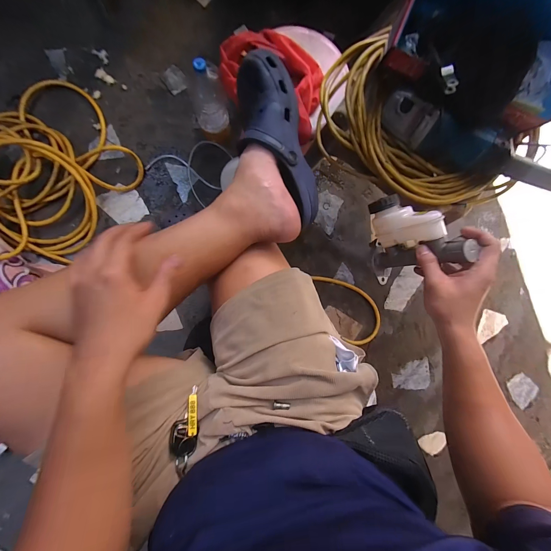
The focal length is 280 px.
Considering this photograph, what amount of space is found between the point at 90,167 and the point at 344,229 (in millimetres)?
900

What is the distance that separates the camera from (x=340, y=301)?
1.013m

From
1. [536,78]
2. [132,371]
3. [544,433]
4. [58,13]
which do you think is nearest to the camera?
[132,371]

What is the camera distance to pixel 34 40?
102.4cm

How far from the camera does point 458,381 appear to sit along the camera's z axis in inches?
14.83

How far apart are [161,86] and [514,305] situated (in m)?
1.555

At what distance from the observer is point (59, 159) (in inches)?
32.62

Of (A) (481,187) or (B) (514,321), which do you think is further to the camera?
(B) (514,321)

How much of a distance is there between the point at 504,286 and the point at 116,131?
1.531 meters

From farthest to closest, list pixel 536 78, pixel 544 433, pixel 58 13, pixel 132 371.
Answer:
pixel 544 433 → pixel 58 13 → pixel 536 78 → pixel 132 371

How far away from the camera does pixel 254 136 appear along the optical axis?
16.31 inches

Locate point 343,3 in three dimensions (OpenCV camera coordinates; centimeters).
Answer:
(23.7, -94.8, 96.1)

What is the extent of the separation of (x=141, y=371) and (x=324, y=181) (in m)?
0.873

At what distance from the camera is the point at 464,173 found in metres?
0.588

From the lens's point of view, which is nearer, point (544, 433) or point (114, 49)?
point (114, 49)

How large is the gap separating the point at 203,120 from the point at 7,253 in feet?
2.349

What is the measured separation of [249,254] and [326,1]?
1.105 meters

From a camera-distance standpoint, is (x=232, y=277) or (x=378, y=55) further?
(x=378, y=55)

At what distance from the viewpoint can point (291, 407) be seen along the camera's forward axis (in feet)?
1.247

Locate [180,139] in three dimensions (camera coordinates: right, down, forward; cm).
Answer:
(-33.1, -47.5, 96.2)

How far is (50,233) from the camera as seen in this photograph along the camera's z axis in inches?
36.54

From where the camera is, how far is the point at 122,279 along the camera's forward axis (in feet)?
0.912

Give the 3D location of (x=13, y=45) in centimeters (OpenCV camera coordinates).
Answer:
(-93.9, -82.4, 98.6)
